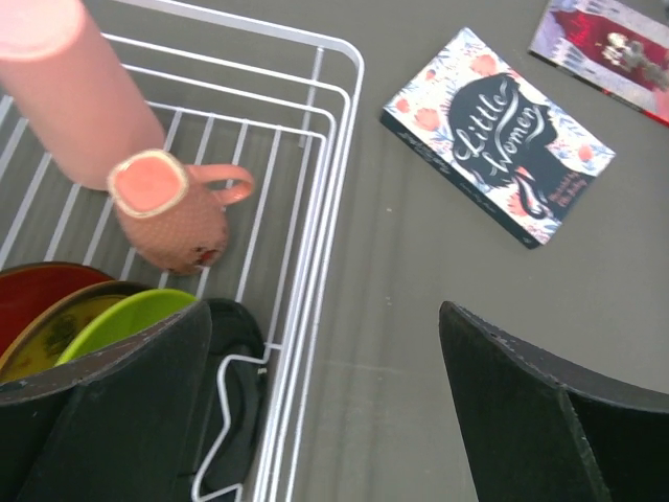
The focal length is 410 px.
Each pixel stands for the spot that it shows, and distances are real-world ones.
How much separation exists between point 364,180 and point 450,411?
219mm

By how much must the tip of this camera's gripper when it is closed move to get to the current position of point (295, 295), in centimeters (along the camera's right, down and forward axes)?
(-2.9, 1.4, 19.9)

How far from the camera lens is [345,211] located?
1.246ft

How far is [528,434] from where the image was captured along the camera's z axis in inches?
3.24

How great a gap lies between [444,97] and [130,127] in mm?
285

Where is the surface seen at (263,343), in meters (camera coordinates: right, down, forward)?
(-0.052, 0.066, 0.304)

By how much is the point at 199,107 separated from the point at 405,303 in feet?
0.87

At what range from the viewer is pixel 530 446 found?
0.08 meters

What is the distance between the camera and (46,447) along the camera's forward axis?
6.3cm

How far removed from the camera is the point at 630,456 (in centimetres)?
5.6

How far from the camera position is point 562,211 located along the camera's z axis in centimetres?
38.6

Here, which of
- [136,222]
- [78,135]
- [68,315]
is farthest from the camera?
[78,135]

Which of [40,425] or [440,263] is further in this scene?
[440,263]

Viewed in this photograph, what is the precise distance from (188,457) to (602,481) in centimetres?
21.7

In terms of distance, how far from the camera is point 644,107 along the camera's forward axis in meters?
0.46

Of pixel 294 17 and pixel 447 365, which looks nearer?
pixel 447 365

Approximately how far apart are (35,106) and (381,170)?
0.27 metres

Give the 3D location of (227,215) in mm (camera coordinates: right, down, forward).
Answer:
(-94, -34, 361)

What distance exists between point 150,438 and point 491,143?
1.273 feet

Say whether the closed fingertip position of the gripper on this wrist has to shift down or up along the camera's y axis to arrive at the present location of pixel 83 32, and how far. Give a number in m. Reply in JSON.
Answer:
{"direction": "up", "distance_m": 0.146}

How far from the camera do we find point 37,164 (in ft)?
1.14

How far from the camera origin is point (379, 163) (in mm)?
399

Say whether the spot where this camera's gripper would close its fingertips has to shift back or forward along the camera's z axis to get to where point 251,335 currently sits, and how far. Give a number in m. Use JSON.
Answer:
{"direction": "forward", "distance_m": 0.138}

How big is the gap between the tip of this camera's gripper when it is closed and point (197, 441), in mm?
141

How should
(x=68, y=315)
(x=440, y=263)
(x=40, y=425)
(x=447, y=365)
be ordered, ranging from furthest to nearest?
(x=440, y=263)
(x=68, y=315)
(x=447, y=365)
(x=40, y=425)

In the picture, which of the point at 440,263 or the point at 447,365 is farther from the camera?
the point at 440,263

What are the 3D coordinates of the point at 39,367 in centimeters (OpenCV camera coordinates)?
(-14.2, 5.4, 19.5)
